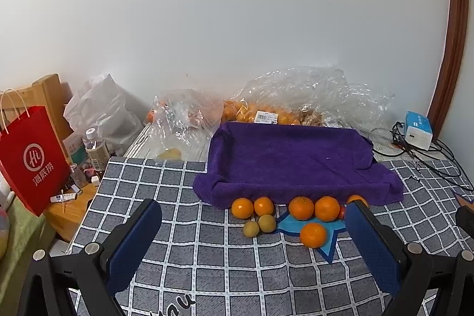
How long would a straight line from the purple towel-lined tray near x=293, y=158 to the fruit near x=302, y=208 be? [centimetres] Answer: ~15.4 centimetres
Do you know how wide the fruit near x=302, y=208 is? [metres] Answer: 0.041 metres wide.
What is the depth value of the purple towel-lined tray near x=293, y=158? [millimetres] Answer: 464 millimetres from the camera.
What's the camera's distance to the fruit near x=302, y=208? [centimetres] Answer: 32.5 centimetres.
